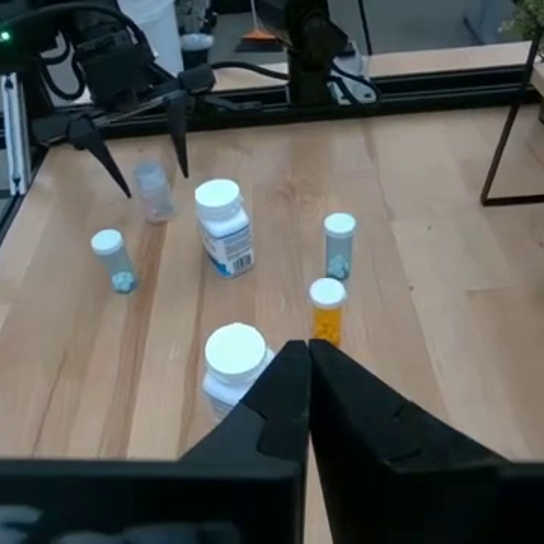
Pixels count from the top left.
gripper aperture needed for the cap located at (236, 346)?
About 39 millimeters.
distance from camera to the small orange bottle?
About 369 millimeters.
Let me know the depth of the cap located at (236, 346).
About 317 millimeters.
